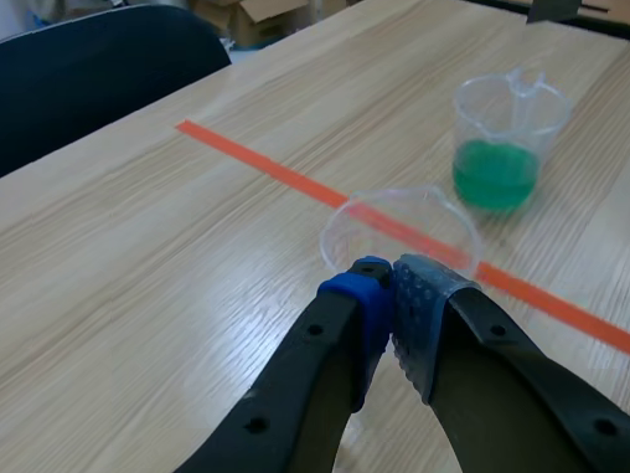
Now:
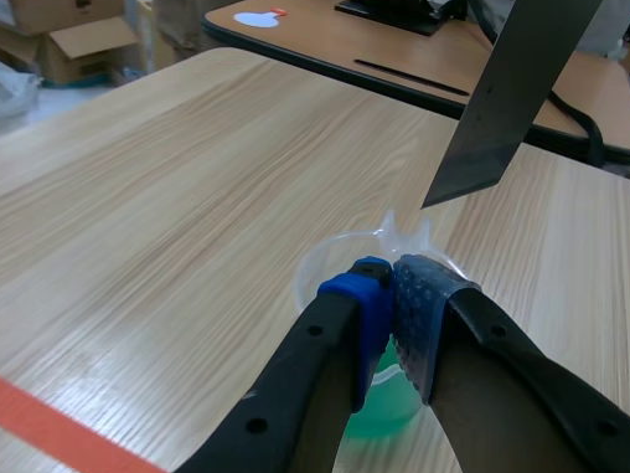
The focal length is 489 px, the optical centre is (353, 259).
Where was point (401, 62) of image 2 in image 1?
out of view
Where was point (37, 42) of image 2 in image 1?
[231, 11]
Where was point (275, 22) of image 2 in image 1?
out of view
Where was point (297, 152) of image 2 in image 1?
[452, 57]
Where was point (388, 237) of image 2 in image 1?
[514, 82]
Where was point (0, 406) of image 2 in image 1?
[284, 178]
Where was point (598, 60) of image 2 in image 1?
out of view
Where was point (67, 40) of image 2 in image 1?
[253, 7]
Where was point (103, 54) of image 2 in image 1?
[280, 17]
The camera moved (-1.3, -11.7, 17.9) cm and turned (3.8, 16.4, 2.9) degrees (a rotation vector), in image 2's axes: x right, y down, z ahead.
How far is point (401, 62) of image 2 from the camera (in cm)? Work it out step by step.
Same point in image 1: out of view, so can't triangulate
Estimated depth ≈ 73.9 cm
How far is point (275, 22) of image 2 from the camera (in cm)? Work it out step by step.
Same point in image 1: out of view, so can't triangulate
Estimated depth ≈ 78.1 cm
